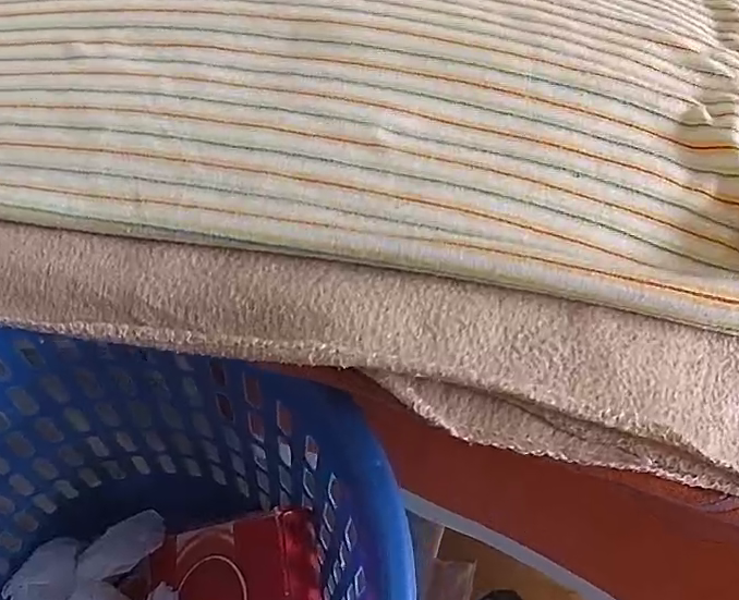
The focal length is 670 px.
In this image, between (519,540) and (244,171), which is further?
(519,540)

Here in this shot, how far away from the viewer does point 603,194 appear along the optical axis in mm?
194

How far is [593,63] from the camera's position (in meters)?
0.223

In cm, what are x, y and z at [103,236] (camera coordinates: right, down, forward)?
(-7.4, -1.9, 17.9)

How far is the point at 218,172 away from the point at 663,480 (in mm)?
150

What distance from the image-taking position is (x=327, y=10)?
9.02 inches

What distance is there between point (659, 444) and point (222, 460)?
0.251 m

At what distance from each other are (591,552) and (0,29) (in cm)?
33.3

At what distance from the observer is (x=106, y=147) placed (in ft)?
0.635

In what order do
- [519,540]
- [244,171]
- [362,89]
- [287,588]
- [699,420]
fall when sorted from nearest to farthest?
1. [699,420]
2. [244,171]
3. [362,89]
4. [287,588]
5. [519,540]

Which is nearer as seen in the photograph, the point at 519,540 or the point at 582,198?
the point at 582,198

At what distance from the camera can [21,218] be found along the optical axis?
0.178 meters

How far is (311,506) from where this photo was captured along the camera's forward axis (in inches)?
11.63

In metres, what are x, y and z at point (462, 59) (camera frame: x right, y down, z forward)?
(0.035, -0.082, 0.219)

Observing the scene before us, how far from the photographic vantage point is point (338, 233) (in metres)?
0.173

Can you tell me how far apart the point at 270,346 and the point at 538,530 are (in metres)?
0.180

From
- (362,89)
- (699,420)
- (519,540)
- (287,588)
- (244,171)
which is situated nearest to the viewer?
(699,420)

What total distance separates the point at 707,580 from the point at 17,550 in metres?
0.377

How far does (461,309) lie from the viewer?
0.169m

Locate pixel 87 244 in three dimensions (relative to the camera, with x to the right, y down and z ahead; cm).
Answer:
(-7.9, -1.7, 17.8)

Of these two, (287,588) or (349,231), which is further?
(287,588)

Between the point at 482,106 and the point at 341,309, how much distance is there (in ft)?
0.298

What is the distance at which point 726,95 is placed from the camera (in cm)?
21.9
